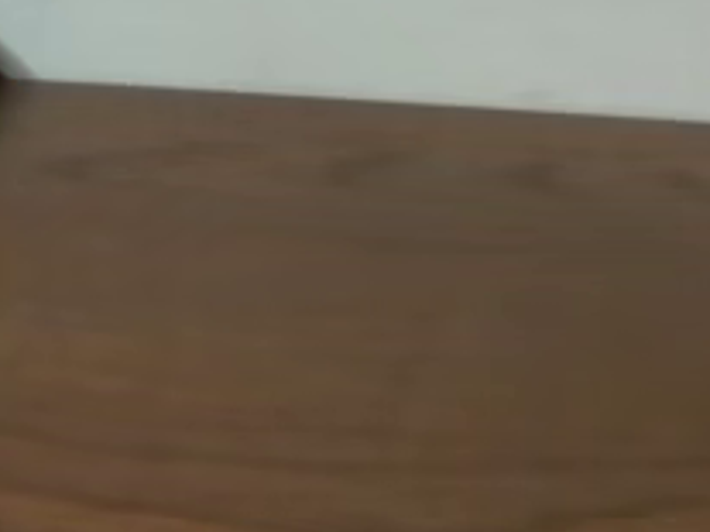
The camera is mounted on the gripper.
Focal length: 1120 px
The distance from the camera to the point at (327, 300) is 44.4 cm.
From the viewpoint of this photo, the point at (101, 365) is 39.6 cm away.
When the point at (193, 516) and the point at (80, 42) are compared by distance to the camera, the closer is the point at (193, 516).
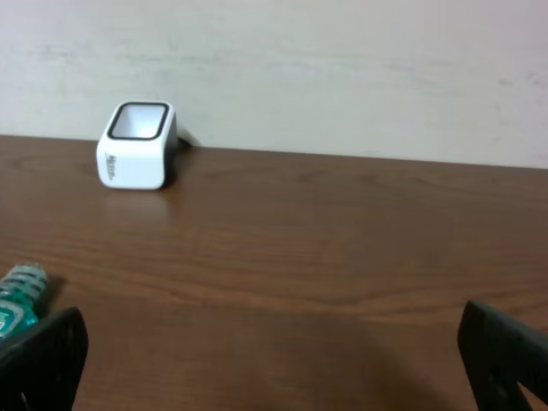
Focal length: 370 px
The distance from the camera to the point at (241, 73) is 54.0 cm.
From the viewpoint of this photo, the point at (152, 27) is 52.0 cm away.
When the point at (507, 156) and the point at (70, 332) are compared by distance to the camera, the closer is the point at (70, 332).
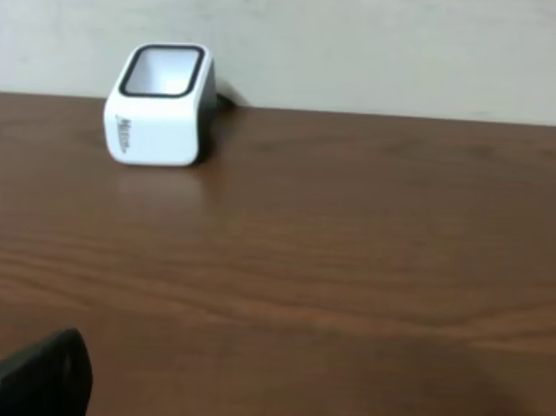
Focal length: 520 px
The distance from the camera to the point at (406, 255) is 38.1 cm.
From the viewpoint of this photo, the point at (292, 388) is 29.1 cm away.
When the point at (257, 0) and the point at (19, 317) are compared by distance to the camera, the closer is the point at (19, 317).
